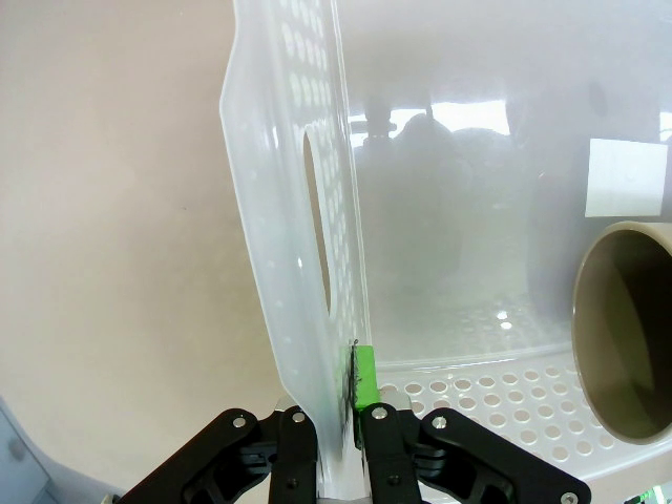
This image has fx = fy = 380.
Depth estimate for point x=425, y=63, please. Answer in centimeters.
13.7cm.
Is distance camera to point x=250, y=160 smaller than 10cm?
Yes.
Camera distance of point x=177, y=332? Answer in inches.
8.3in.
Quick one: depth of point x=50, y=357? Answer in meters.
0.252m.
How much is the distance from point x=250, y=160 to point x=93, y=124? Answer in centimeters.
15.1cm.
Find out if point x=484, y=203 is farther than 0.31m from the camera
No.
